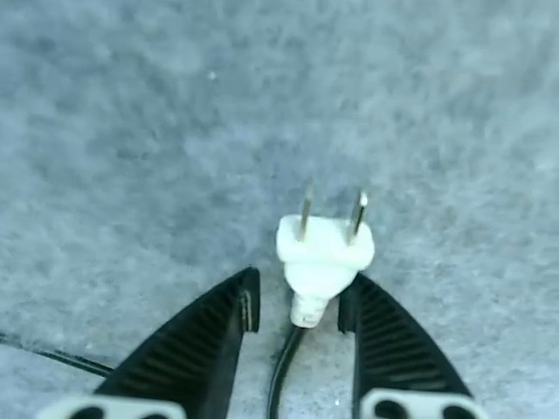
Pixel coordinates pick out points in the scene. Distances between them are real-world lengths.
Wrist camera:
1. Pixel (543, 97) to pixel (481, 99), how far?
1.2 cm.
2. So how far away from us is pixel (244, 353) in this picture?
14.2 cm.
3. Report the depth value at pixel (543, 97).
7.8 cm.
